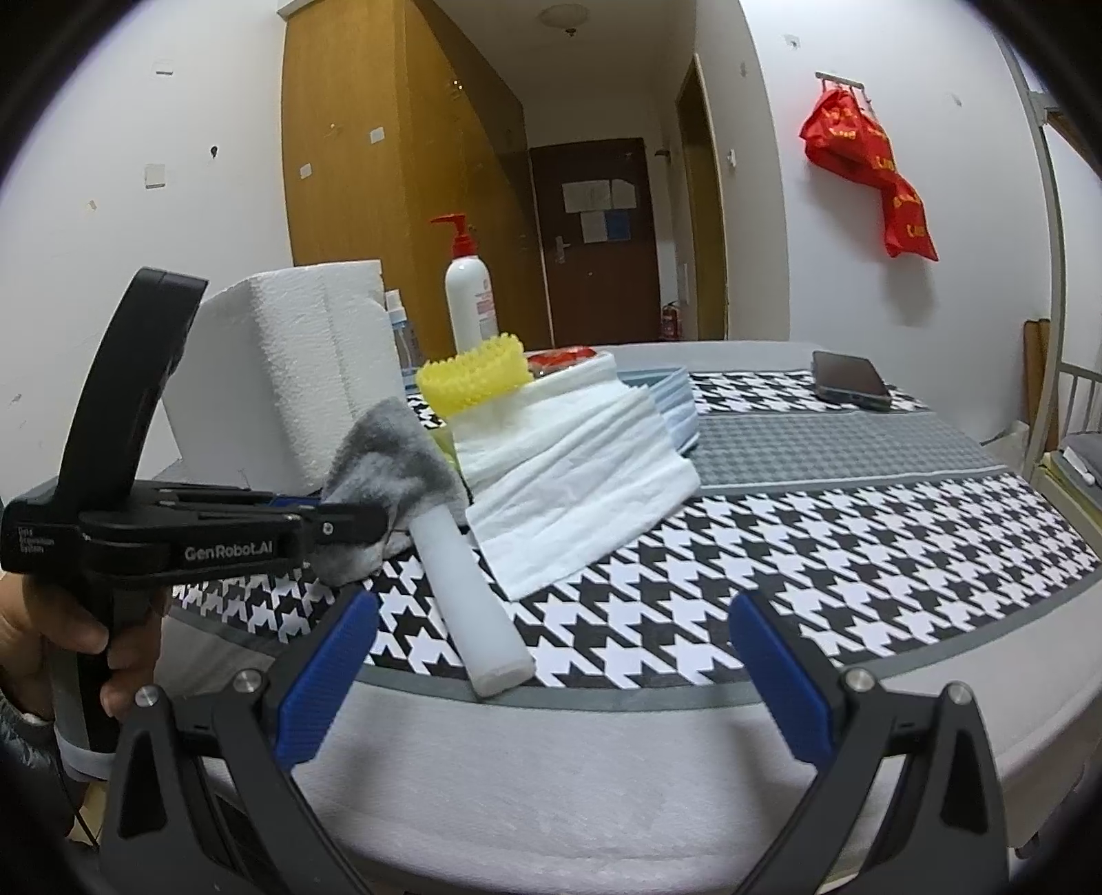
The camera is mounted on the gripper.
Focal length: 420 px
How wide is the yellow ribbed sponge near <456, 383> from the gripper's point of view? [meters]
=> about 0.032m
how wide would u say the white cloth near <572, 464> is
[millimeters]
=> about 114mm
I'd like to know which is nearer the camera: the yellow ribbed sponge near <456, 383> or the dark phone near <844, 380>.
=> the yellow ribbed sponge
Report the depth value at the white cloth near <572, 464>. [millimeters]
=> about 210mm
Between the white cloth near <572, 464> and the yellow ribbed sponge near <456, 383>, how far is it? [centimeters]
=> about 8.1cm
